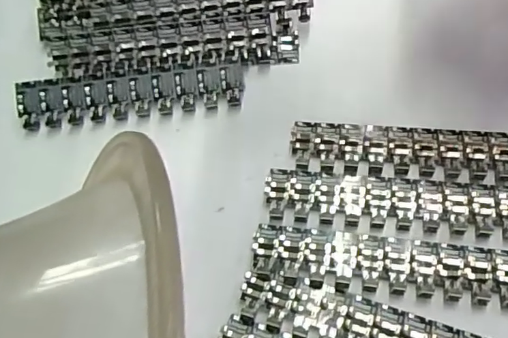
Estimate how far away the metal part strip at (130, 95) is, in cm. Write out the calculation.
Opposite edges: (16, 108), (244, 82)
Physical size: about 11.2 cm
Apparent size = sqrt((244 - 16)^2 + (108 - 82)^2) = 229 px
Focal length: about 530 px
Distance from the camera = focal length * physical size / apparent size = 530 * 11.2 / 229 = 25.9 cm
